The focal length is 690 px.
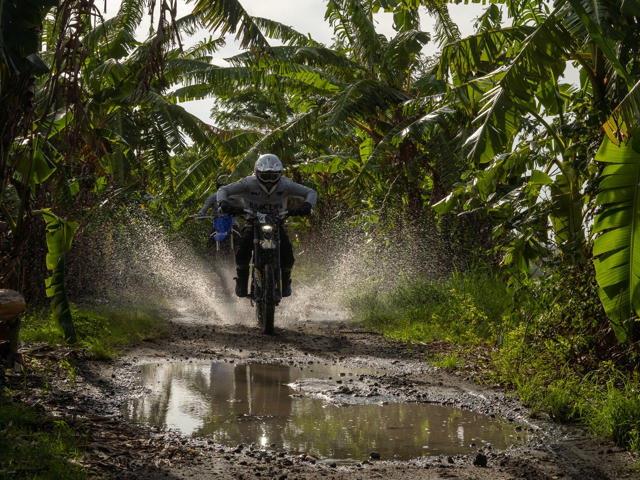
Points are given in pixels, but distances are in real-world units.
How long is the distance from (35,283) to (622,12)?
930cm

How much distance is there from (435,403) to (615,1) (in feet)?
11.7

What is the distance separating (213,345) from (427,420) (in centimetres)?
383

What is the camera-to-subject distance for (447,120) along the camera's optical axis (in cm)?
1257

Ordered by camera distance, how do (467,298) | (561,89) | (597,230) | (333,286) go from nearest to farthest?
1. (597,230)
2. (561,89)
3. (467,298)
4. (333,286)

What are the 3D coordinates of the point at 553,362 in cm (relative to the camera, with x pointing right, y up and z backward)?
(199, -105, -587)

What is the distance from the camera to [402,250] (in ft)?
47.7

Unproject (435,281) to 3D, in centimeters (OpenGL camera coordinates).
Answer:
(201, -72, -1202)

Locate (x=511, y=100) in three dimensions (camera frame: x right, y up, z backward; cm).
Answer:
(167, 122, -602)

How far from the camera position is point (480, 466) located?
3985 mm

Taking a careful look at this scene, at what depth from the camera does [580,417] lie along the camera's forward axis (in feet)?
16.0

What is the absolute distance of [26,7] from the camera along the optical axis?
398cm

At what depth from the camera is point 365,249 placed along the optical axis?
14989 millimetres

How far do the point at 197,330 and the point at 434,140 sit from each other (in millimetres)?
6565

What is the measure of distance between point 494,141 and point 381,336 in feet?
13.5

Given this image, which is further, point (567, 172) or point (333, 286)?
point (333, 286)

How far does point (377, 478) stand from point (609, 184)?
2.64 metres

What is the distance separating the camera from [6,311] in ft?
17.8

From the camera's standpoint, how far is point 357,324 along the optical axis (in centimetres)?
1082

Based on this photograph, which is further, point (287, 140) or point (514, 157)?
point (287, 140)

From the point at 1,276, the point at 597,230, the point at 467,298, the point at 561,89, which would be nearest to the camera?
the point at 597,230

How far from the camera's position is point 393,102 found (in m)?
15.0

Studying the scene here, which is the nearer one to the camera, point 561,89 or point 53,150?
point 53,150
